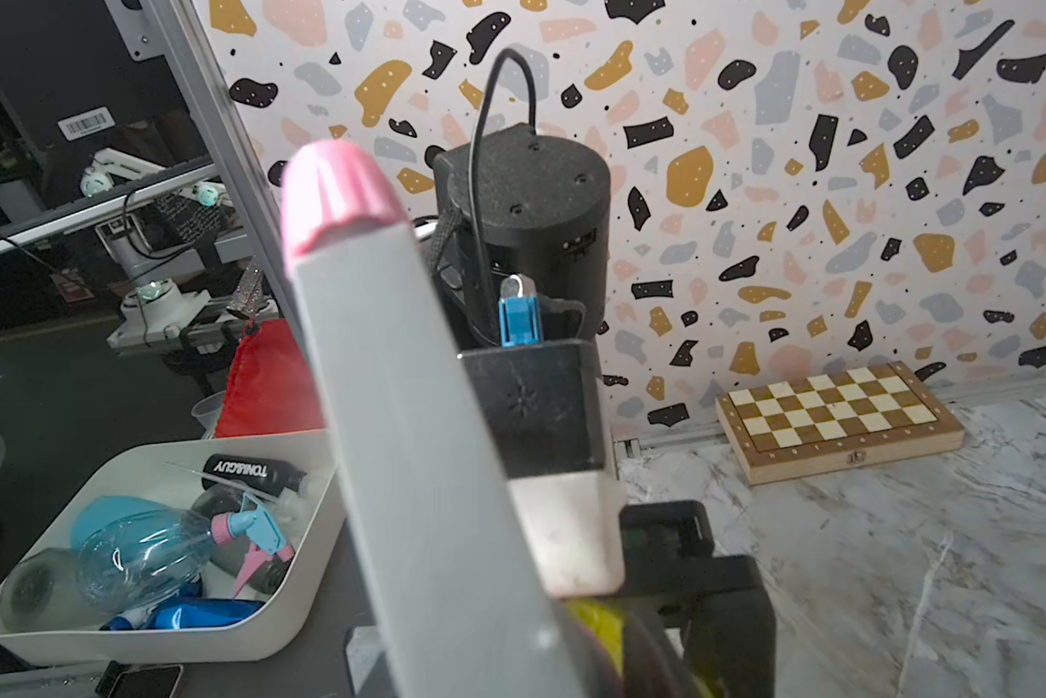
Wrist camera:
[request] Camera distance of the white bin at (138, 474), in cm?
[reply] 77.2 cm
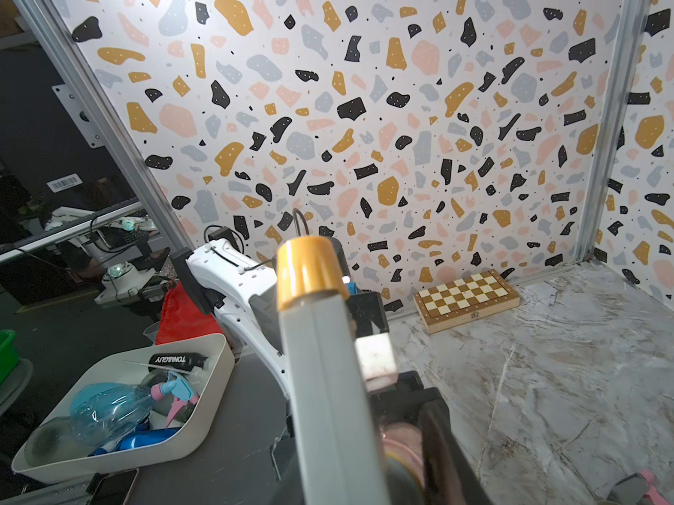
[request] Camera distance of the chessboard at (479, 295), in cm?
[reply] 73.9 cm
